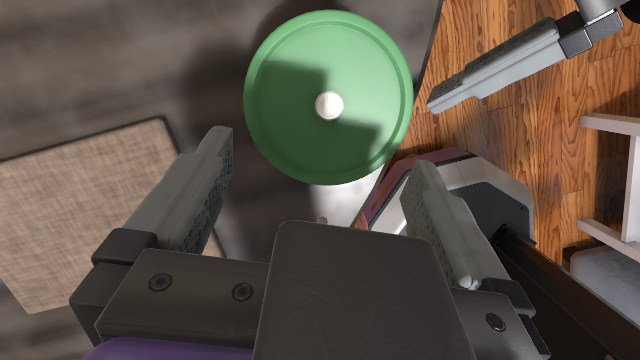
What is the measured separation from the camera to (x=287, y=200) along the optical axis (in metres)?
0.261

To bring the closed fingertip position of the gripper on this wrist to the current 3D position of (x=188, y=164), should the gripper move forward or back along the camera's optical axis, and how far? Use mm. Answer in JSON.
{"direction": "back", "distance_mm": 44}

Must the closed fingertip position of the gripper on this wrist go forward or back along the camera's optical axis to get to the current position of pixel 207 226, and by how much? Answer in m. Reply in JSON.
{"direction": "back", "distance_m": 0.037}

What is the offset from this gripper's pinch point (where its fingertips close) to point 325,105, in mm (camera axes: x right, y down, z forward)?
(2, -33, 3)

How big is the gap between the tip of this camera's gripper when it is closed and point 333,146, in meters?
0.019

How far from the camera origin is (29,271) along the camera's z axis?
0.262m

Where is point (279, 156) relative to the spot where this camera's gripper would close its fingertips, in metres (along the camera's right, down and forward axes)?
(-0.025, -0.006, 0.013)

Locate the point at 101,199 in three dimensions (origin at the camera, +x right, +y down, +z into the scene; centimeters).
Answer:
(-18.1, 1.6, 24.2)

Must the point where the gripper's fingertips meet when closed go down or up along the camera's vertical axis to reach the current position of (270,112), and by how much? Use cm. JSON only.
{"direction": "up", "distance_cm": 3.0}

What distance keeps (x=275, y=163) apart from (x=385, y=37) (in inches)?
3.54

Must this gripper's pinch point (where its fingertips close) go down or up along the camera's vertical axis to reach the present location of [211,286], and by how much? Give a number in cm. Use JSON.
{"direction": "down", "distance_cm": 3.1}

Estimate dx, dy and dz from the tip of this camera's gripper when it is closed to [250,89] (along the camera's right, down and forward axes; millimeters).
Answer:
(-39, -41, -1)

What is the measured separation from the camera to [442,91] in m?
0.195

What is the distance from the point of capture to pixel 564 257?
1178 millimetres

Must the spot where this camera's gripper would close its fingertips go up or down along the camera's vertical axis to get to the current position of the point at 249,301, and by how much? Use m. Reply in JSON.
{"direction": "down", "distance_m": 0.034}

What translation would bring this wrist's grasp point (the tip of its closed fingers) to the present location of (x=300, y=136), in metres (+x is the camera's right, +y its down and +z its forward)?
(-0.013, -0.017, 0.010)

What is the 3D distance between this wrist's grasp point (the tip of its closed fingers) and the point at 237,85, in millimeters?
116

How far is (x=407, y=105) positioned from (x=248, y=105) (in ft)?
0.288

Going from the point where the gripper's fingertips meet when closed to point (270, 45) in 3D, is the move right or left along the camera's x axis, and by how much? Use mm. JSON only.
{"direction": "left", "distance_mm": 27}

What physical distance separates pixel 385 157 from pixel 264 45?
90 mm
